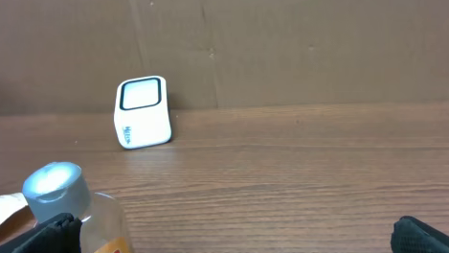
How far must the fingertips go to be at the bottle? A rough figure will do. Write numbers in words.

thirteen centimetres

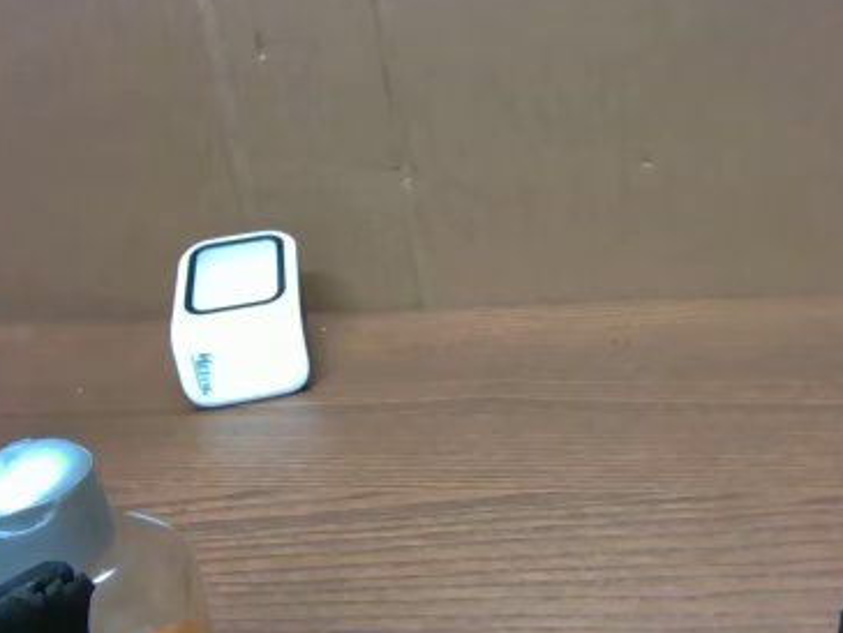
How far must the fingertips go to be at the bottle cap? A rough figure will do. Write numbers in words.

fourteen centimetres

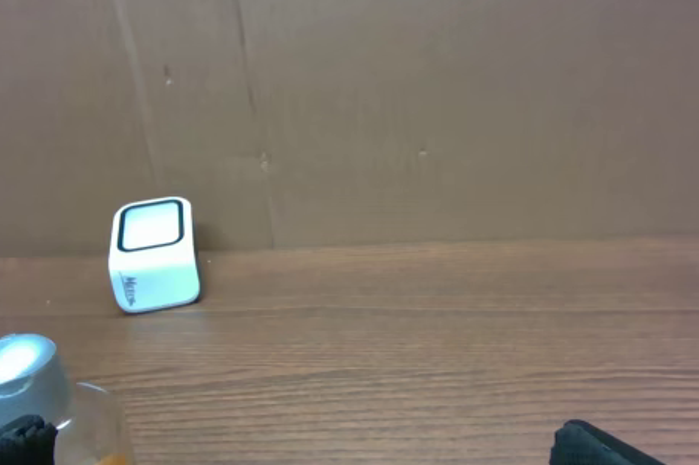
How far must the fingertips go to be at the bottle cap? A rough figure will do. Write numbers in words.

fourteen centimetres

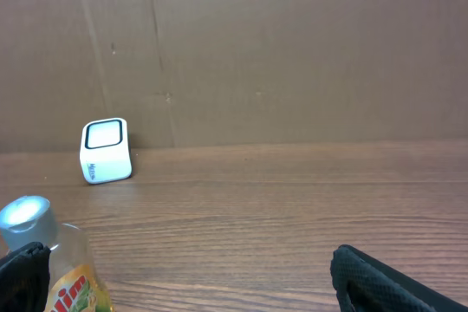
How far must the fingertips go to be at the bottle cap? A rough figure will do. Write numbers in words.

fourteen centimetres

